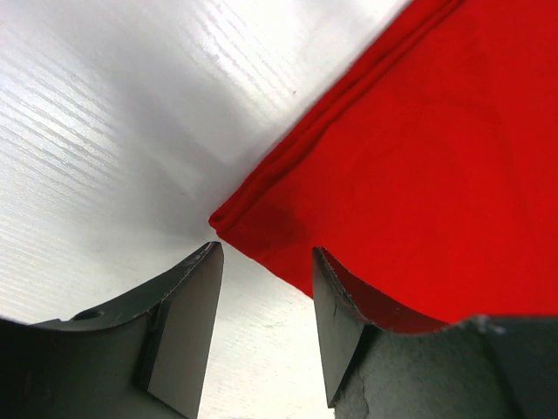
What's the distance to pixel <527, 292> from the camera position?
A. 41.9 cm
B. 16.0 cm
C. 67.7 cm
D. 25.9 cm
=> D
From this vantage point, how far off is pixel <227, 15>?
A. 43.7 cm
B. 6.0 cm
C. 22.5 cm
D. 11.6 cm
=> D
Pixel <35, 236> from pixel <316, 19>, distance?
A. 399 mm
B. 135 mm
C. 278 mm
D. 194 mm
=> B
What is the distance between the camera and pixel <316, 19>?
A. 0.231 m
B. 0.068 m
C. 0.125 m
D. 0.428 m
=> C
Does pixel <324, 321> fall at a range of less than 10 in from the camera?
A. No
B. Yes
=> B
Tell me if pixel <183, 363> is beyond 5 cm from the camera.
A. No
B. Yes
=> B
